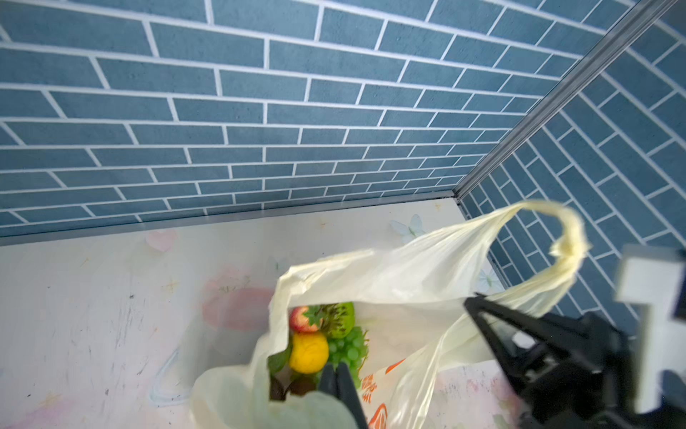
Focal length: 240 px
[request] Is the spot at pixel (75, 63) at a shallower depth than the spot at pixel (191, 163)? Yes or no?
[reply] yes
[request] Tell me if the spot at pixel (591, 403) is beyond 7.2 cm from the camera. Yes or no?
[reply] yes
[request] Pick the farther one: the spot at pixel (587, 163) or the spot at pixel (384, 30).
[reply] the spot at pixel (587, 163)
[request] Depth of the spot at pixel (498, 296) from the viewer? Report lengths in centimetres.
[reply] about 21.2 cm
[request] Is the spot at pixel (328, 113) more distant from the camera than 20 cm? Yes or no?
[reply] yes
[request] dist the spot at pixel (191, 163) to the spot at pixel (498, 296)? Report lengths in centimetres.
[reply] about 47.2 cm
